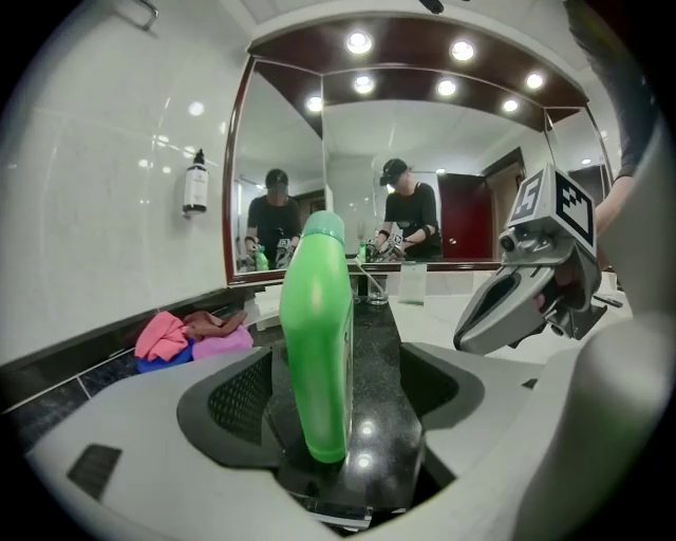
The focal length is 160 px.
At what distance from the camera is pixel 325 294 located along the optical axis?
3.06 inches

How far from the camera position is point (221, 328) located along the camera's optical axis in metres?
0.315

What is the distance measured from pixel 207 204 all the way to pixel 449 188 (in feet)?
7.772

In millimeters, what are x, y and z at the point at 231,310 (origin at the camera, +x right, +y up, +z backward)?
(-338, -148, -457)

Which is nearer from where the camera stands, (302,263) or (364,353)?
(302,263)

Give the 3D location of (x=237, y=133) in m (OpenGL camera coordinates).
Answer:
(-0.360, 0.482, -0.428)

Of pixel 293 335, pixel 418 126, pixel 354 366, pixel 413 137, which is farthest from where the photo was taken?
pixel 413 137

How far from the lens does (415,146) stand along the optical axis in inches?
59.48

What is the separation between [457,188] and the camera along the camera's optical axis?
1628 mm

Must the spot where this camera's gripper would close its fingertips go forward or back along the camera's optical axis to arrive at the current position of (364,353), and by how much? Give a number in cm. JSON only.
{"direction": "forward", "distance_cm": 18.4}

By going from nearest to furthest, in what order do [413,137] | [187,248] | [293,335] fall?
[293,335], [187,248], [413,137]

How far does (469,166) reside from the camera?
160.2cm

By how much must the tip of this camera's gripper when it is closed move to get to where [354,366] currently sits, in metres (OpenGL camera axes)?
(0.026, -0.130, -0.149)

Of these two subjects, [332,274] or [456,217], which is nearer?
[332,274]

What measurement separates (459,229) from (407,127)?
134.3cm

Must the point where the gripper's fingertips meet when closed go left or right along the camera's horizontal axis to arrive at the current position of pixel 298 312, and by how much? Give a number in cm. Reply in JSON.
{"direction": "left", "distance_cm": 2.6}

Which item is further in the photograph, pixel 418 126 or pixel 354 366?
pixel 418 126

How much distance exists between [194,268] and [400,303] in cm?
66.7

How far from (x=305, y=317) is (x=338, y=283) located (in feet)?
0.080

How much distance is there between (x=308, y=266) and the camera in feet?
0.275

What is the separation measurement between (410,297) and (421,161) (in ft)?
7.051

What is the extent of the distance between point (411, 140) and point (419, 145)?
0.148m

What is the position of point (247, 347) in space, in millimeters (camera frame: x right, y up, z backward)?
(-181, -170, -283)

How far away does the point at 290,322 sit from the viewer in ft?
0.245

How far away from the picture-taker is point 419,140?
1.391 meters

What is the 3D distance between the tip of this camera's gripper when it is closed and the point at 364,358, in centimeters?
21.6

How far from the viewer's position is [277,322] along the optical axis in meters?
0.400
